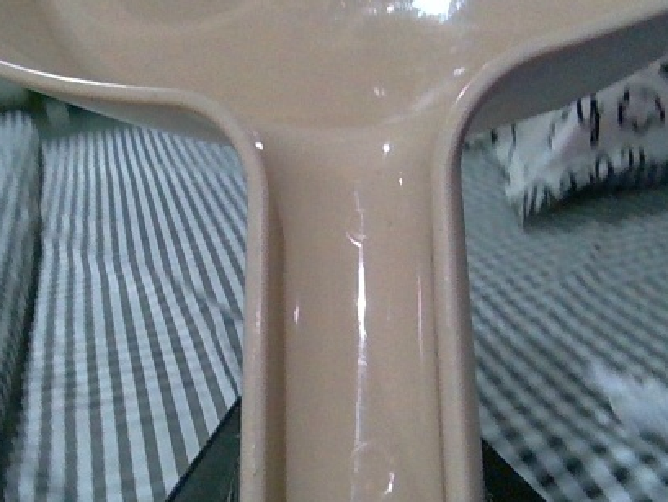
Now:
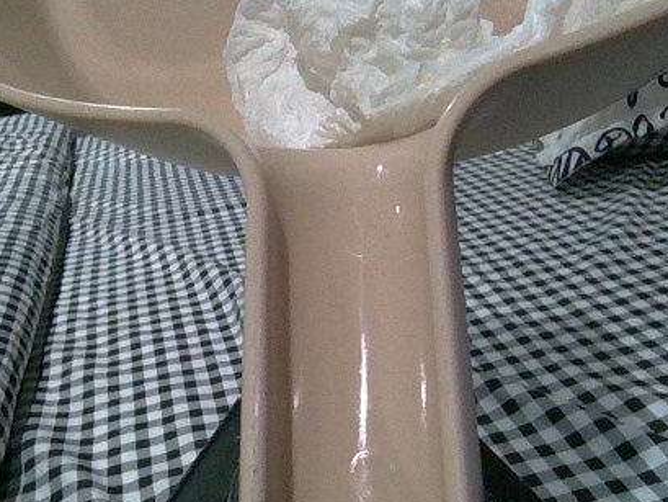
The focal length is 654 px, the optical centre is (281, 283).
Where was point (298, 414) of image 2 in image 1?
moved
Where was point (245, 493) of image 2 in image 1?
on the gripper
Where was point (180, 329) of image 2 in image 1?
[160, 360]
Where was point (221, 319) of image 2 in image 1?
[200, 350]
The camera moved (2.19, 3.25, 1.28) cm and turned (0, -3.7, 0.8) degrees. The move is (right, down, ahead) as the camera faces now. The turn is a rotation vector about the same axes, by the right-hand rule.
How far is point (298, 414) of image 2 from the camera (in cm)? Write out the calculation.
Match in image 1: it moved, so can't triangulate
Estimated depth: about 8.5 cm
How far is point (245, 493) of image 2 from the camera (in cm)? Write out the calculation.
Match in image 1: it moves with the camera, so can't triangulate
Estimated depth: about 7.4 cm
